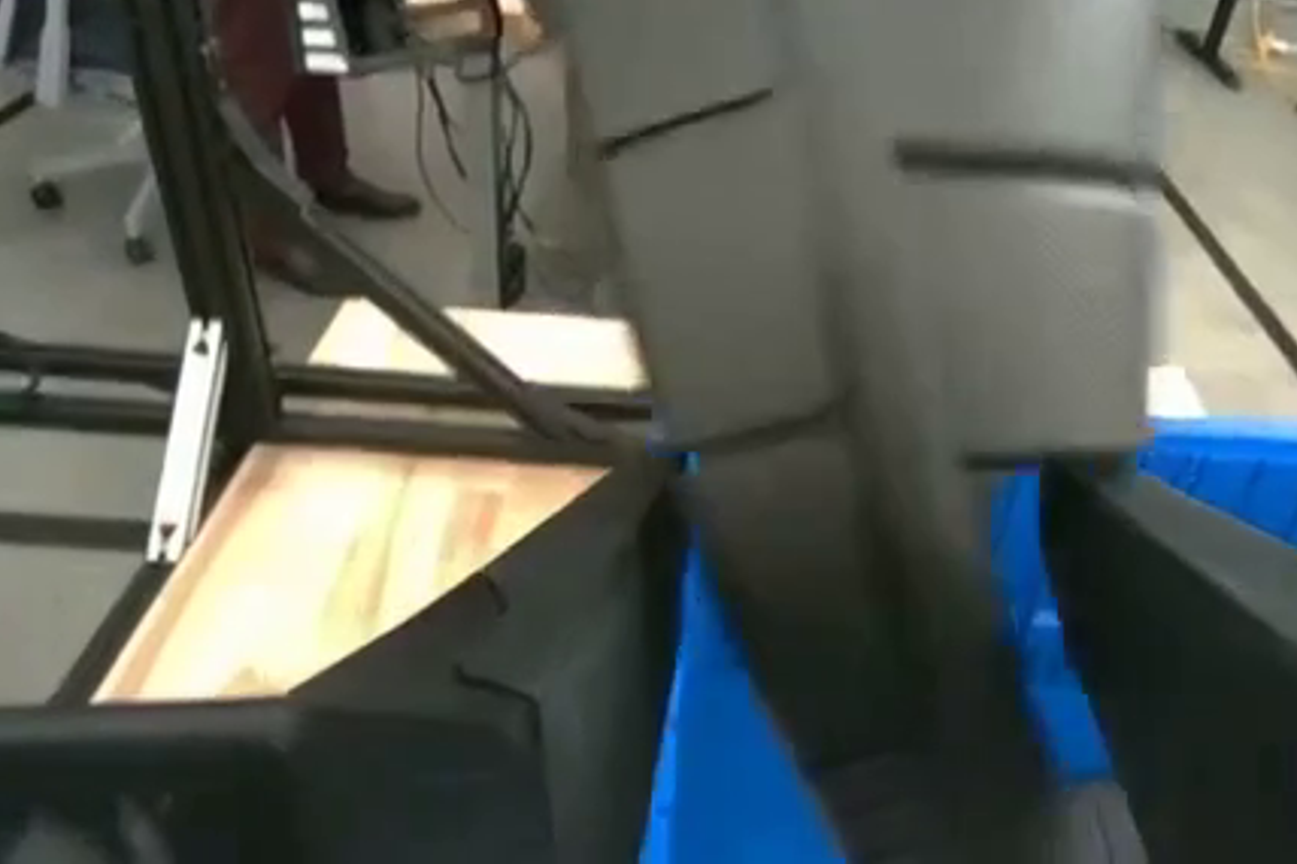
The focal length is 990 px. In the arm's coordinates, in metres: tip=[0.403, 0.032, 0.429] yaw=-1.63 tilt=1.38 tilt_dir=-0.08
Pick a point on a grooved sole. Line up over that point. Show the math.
Grooved sole: at (859, 471)
Where the gripper would land: (889, 479)
Error right in the image ≈ -0.006 m
Error up in the image ≈ -0.018 m
Image right, in the arm's axes = (cos(yaw), sin(yaw)) = (cos(-1.63), sin(-1.63)) = (-0.059, -0.998)
Image up, in the arm's axes = (-sin(yaw), cos(yaw)) = (0.998, -0.059)
Move = error right * image right + error up * image up = -0.006 * (-0.059, -0.998) + (-0.018) * (0.998, -0.059) = (-0.018, 0.007) m
New position = tip + move = (0.403, 0.032) + (-0.018, 0.007) = (0.385, 0.039) m
Distance to move = sqrt((-0.018)^2 + 0.007^2) = 0.019 m
Lined up before moving (within 0.02 m)? 0.019 < 0.02, so yes
